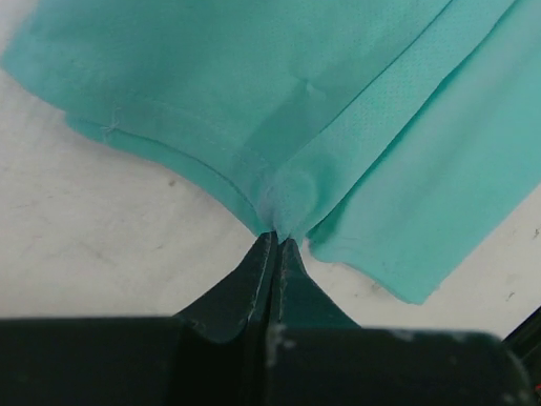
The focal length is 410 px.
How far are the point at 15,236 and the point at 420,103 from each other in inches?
6.99

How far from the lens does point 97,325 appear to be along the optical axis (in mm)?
34

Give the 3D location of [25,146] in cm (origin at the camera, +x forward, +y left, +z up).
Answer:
(15.6, 9.0, 2.1)

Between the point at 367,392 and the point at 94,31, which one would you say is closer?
the point at 367,392

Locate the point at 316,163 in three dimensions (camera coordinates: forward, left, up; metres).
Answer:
(0.177, -0.020, 0.017)

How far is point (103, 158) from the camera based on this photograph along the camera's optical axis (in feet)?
0.54

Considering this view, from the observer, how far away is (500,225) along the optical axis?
231 millimetres

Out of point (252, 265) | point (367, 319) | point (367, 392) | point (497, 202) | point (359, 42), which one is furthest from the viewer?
point (367, 319)

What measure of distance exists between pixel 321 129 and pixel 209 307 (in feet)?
0.35

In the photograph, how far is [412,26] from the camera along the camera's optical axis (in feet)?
0.52

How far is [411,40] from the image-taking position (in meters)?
0.16

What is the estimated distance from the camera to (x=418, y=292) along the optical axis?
9.04 inches

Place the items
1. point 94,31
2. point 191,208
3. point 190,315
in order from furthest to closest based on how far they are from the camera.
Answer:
point 191,208 → point 94,31 → point 190,315

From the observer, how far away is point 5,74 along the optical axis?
142mm

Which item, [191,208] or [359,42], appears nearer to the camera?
[359,42]

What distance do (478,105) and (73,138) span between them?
17.0 centimetres

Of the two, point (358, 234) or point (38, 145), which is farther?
point (358, 234)

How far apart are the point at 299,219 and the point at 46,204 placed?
10.4 centimetres

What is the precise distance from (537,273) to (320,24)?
0.22m

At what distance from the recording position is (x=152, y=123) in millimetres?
160

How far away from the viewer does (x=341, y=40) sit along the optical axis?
0.16 meters

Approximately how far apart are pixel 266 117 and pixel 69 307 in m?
0.13

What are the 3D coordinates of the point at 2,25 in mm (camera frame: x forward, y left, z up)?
(134, 85, 56)
